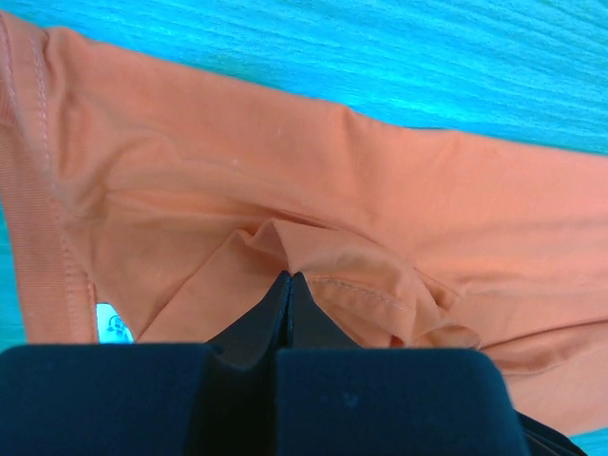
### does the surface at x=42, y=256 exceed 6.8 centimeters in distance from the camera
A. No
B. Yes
B

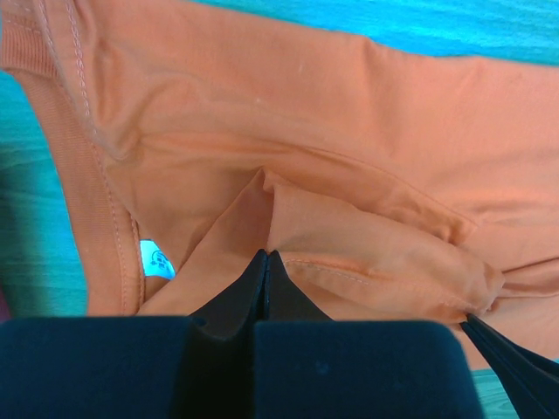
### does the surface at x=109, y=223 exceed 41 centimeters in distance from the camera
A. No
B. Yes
A

